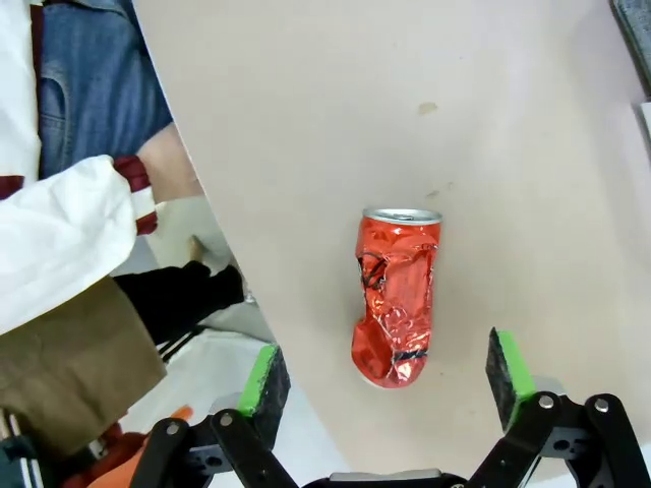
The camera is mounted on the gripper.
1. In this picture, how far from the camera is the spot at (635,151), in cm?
18.6 centimetres.
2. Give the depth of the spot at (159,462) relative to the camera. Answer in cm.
8.0 centimetres.
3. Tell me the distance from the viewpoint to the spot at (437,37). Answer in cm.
21.0 centimetres.
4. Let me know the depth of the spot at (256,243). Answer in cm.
30.0 centimetres.
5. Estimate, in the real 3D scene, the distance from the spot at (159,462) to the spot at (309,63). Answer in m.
0.252 metres.
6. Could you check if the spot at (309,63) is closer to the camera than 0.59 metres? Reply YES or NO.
YES.
